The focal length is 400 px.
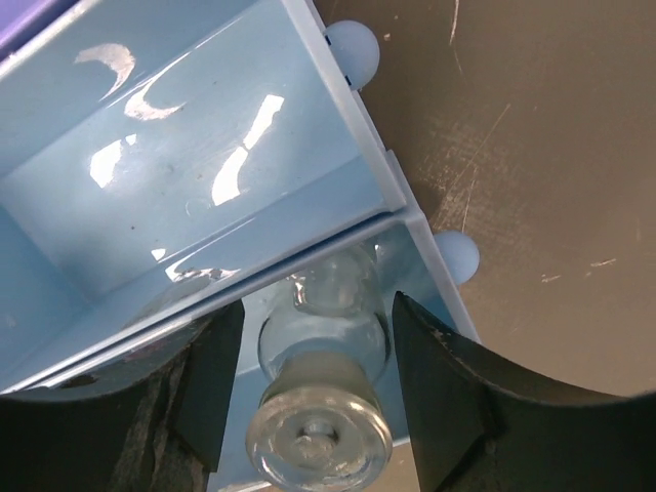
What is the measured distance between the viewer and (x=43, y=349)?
16.5cm

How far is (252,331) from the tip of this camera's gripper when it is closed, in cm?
6.6

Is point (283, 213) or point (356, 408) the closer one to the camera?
point (356, 408)

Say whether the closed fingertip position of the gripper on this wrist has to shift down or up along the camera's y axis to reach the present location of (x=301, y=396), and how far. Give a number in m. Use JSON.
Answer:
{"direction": "down", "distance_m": 0.018}

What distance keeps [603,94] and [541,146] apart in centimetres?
2.7

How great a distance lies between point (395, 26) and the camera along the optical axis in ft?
0.476

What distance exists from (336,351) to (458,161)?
0.092m

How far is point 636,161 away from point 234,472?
0.199 meters

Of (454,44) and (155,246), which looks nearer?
(454,44)

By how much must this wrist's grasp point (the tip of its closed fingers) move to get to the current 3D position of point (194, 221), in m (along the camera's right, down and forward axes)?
(-0.057, -0.033, 0.032)

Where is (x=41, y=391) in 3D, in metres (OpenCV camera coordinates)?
(-0.048, 0.024, 0.066)

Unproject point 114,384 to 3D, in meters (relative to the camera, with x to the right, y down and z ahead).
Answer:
(-0.037, 0.024, 0.070)

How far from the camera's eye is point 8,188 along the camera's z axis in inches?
7.17

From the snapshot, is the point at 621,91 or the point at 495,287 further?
the point at 495,287

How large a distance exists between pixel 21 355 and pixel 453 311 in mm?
168

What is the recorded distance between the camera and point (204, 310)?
0.374ft

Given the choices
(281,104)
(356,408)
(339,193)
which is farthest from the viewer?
(281,104)

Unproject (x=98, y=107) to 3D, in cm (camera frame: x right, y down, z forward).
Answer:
(-9.5, -5.9, 16.4)

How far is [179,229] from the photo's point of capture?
183mm

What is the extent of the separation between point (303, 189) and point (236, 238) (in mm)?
35

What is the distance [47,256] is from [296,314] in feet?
0.460

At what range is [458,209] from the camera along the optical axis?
171 millimetres

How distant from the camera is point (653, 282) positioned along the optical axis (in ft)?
0.581

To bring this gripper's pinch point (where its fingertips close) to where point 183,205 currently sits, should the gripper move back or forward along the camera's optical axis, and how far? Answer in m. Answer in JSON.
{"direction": "forward", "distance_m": 0.030}

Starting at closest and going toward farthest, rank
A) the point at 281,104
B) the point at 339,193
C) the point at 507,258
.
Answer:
the point at 339,193 < the point at 281,104 < the point at 507,258

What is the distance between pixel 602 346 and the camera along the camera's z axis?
192 mm

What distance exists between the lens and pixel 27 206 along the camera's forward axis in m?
0.185
